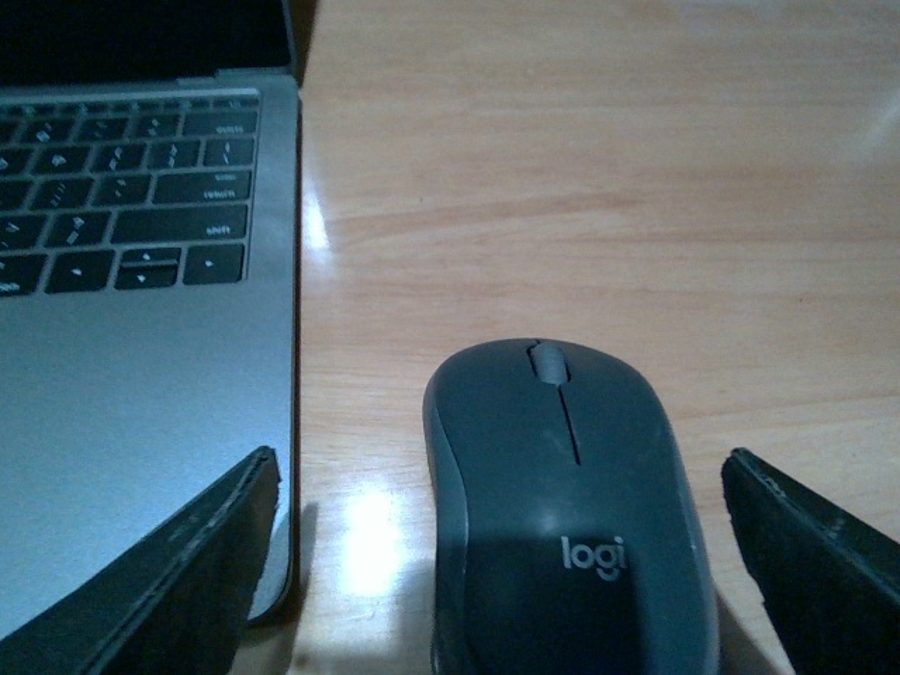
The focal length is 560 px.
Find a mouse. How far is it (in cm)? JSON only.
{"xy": [573, 566], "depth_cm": 9.6}
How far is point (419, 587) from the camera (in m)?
0.131
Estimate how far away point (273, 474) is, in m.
0.098
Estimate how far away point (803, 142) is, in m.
0.248
